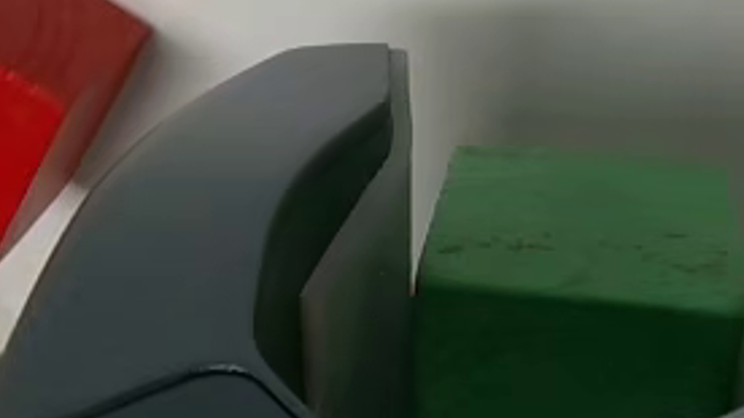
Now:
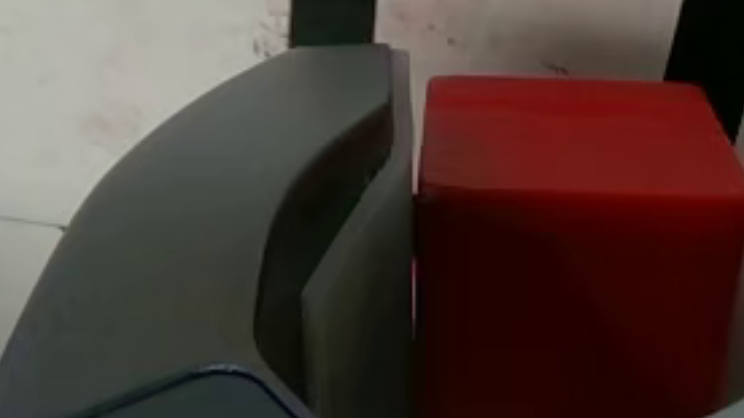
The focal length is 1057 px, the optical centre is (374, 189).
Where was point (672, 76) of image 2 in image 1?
out of view
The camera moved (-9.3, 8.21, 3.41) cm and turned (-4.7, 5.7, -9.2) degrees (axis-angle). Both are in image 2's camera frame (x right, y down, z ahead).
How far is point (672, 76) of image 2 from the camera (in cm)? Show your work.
Match in image 1: out of view, so can't triangulate
Depth by eye ≈ 21.8 cm
